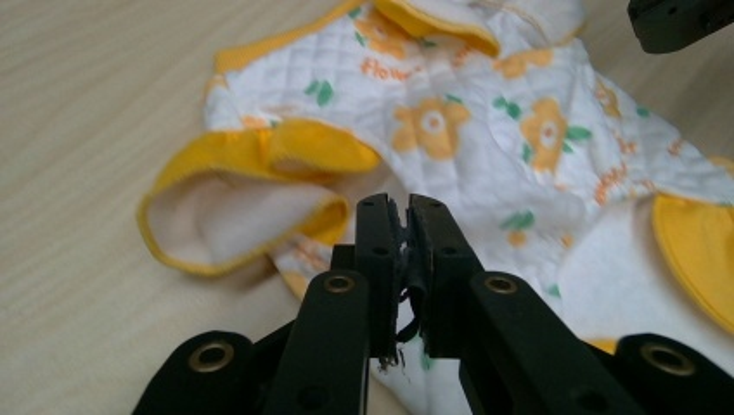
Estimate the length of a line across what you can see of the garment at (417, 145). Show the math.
True span ≈ 24.5 cm
Endpoints: (208, 129), (724, 170)
Apparent span = √((724 - 208)² + (170 - 129)²) = 518 px
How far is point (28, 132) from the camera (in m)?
0.16
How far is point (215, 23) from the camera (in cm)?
20.0
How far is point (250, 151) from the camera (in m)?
0.15
